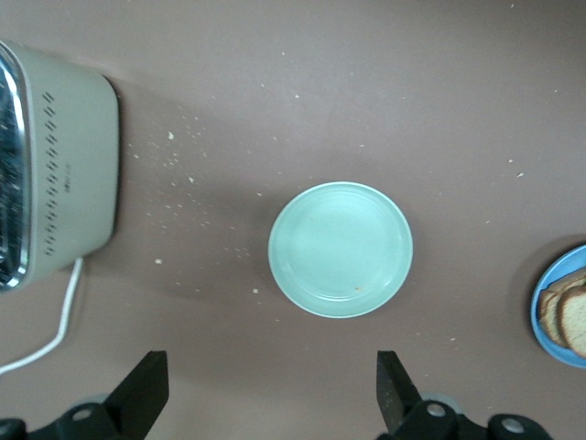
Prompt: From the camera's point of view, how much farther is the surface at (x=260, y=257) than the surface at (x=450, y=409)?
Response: around 0.422 meters

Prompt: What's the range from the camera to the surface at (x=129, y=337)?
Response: around 0.562 meters

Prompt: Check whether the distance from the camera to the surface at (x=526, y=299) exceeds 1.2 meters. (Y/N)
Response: N

